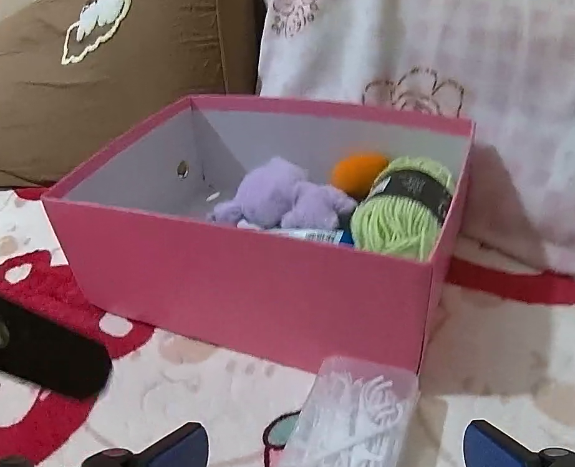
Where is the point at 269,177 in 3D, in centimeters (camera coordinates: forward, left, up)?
(39.1, 1.5, 4.8)

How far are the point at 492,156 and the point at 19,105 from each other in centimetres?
60.8

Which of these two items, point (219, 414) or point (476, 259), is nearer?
point (219, 414)

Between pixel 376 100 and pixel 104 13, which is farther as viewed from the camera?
pixel 104 13

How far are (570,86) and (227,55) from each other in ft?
1.142

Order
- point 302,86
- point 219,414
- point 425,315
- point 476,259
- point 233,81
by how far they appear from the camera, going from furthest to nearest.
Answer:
point 233,81
point 302,86
point 476,259
point 219,414
point 425,315

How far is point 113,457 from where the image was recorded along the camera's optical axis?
8.5cm

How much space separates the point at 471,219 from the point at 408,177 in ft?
0.277

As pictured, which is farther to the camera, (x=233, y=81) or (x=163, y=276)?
(x=233, y=81)

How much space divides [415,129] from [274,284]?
0.658ft

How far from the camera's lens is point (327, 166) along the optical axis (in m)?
0.430

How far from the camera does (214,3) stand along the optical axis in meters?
0.475

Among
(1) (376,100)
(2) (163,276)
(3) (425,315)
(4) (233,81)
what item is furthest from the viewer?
(4) (233,81)

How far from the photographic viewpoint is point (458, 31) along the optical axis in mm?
358

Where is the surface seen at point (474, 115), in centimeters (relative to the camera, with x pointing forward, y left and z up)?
(36.9, -15.6, 10.7)

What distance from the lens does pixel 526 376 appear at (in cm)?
26.2

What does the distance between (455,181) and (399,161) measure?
51 millimetres

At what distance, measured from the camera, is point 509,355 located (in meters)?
0.279

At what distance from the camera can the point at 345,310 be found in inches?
9.63

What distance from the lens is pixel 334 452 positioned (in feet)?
0.707

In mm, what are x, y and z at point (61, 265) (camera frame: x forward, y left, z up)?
(423, 225, -23)

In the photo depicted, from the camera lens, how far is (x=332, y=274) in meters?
0.234

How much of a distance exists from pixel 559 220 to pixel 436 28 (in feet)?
0.640
